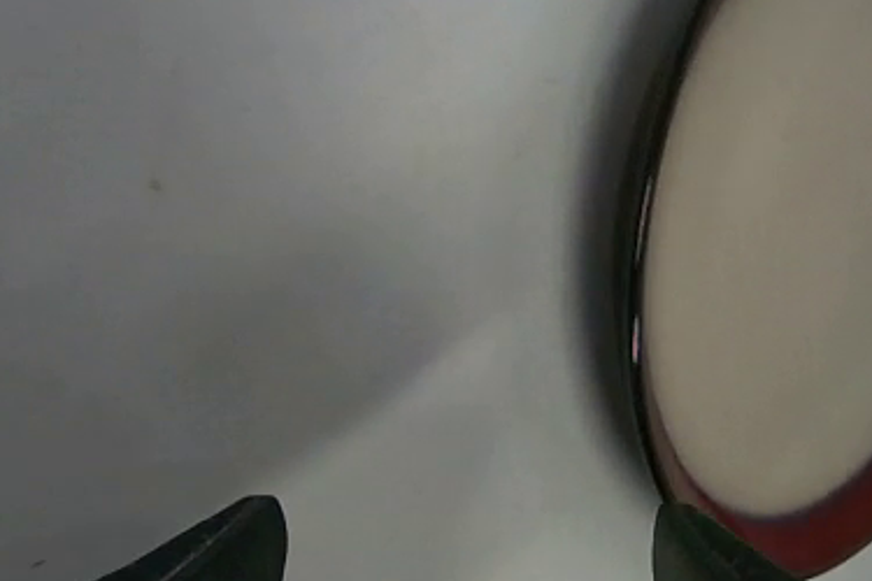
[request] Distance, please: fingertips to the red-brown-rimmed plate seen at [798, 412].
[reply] Around 16.2cm to the red-brown-rimmed plate seen at [798, 412].
